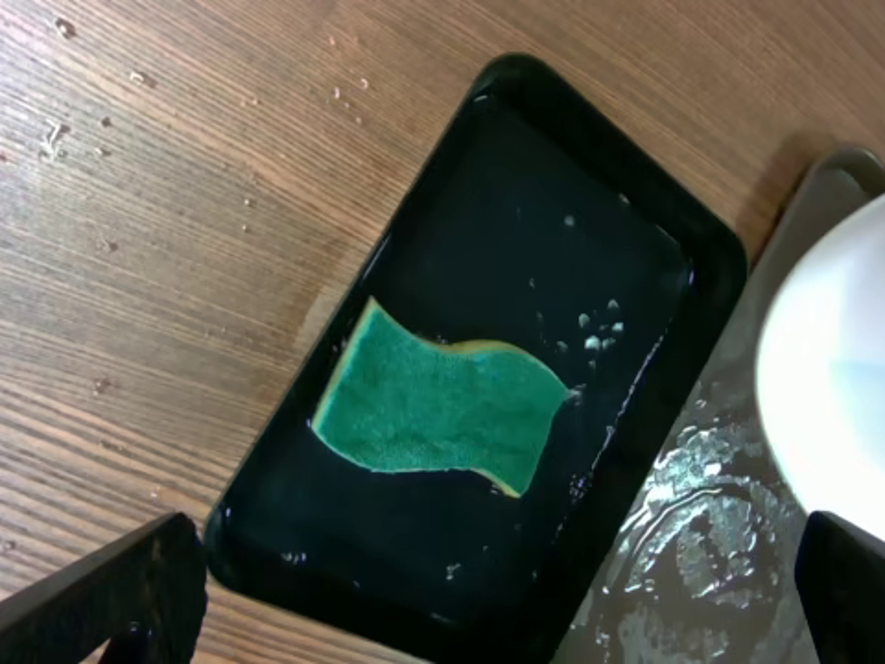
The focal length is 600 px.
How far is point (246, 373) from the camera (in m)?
0.277
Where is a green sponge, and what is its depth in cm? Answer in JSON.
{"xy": [432, 406], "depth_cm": 31.3}
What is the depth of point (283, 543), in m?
0.290
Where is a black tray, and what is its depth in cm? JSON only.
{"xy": [546, 227], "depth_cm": 32.9}
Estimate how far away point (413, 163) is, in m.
0.299
